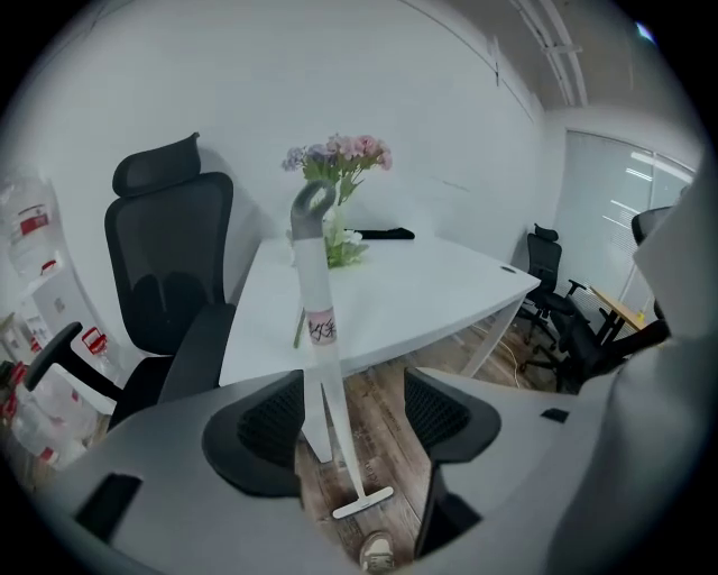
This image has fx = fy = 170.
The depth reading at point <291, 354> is 15.8 cm.
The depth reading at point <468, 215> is 95.2 cm.
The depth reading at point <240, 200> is 48.7 cm.
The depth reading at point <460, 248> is 70.5 cm.
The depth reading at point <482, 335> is 132.7 cm.
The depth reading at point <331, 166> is 35.8 cm.
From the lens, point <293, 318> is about 20.7 cm away.
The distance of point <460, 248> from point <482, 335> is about 111.7 cm.
